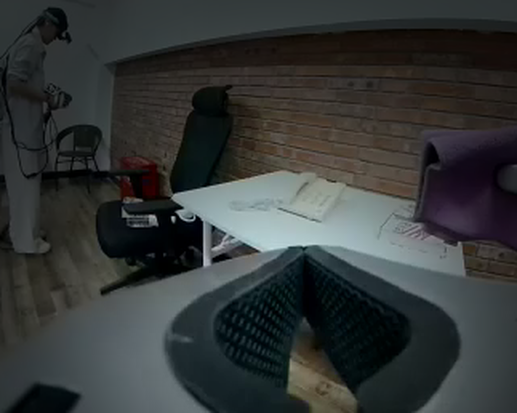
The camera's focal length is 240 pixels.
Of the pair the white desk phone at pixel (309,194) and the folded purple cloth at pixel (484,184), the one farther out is the white desk phone.
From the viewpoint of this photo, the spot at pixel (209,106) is 120 cm away.
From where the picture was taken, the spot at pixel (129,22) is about 187 cm away.
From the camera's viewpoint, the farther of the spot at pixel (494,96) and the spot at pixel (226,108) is the spot at pixel (226,108).
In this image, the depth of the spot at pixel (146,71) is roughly 199 cm.
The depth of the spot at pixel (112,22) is 217 cm.
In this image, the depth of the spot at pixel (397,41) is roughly 69 cm.
